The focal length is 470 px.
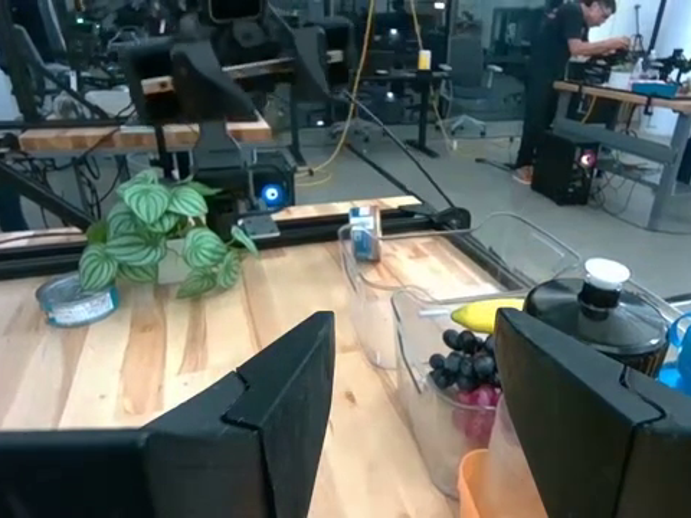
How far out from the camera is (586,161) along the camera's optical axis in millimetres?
3264

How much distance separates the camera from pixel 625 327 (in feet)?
0.68

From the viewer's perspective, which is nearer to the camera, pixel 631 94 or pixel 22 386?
pixel 22 386

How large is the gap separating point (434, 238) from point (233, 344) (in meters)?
0.43

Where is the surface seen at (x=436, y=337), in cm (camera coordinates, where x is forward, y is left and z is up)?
(46.4, -9.2, -7.9)

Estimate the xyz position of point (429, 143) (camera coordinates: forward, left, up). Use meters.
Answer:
(5.079, -0.930, 1.274)

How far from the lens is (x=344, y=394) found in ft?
1.55

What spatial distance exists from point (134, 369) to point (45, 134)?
139.4 centimetres

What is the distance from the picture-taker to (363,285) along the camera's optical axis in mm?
619

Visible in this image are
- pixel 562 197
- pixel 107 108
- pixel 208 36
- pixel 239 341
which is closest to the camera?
pixel 208 36

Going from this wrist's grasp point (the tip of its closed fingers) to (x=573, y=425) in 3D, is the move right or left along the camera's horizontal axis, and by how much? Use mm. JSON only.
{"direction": "right", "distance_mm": 17}

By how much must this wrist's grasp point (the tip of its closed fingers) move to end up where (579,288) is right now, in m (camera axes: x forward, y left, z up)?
(0.123, -0.101, 0.003)

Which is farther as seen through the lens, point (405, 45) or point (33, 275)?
point (405, 45)

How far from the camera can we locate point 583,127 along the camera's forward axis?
3329mm

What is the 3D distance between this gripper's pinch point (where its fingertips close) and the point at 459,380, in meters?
0.34

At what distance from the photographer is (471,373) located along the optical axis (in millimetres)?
419

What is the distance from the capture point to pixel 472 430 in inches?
13.84

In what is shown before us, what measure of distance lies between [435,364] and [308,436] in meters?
0.39

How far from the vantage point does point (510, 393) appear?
9.4cm

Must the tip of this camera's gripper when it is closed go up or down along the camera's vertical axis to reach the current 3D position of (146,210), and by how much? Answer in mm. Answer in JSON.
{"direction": "up", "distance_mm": 78}

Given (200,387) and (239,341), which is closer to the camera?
(200,387)

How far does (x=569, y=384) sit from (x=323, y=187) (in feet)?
11.37

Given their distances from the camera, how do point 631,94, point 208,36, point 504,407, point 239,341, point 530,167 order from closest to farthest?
point 504,407 < point 208,36 < point 239,341 < point 631,94 < point 530,167

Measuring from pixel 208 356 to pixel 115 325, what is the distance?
143 millimetres

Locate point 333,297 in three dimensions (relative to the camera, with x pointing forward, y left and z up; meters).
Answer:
(0.649, 0.016, -0.052)

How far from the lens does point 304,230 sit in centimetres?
83.1

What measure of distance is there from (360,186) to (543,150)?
4.694 ft
